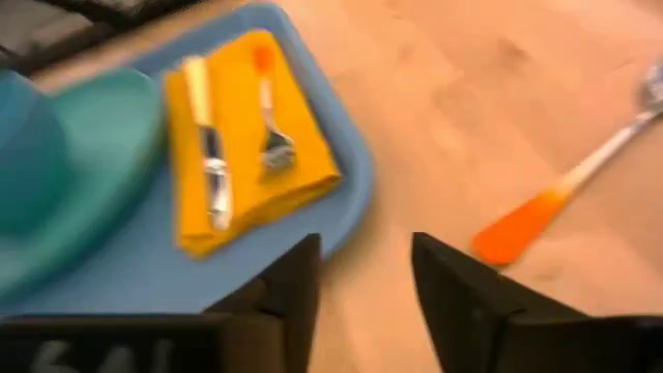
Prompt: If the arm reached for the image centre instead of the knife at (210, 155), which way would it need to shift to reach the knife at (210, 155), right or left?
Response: left

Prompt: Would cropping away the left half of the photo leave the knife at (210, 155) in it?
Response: no

